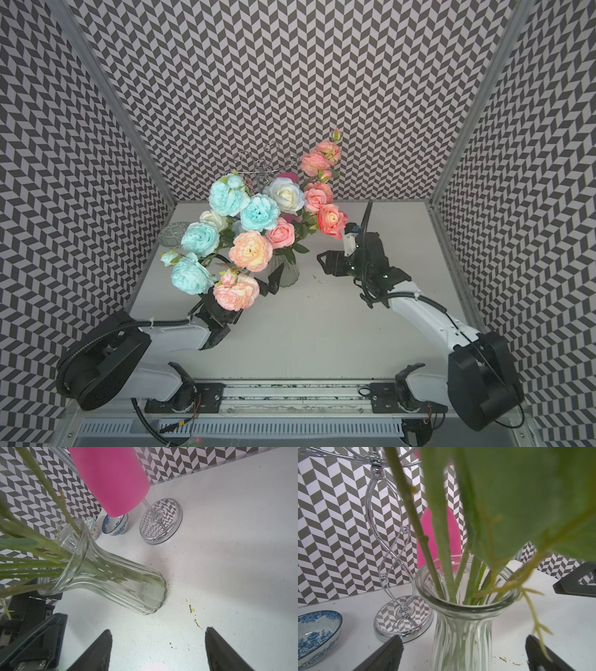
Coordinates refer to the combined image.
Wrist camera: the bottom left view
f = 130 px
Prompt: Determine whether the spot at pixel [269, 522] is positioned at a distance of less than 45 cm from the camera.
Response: yep

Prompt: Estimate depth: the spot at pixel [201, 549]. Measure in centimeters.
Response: I'd say 29.0 cm.

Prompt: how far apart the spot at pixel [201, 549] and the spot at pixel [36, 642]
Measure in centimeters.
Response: About 31.3 cm.

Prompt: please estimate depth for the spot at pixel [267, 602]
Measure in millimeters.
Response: It's about 201 mm away.

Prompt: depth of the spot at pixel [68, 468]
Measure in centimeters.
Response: Roughly 61.3 cm from the viewpoint.

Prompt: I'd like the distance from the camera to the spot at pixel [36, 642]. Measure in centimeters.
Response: Roughly 14.2 cm from the viewpoint.

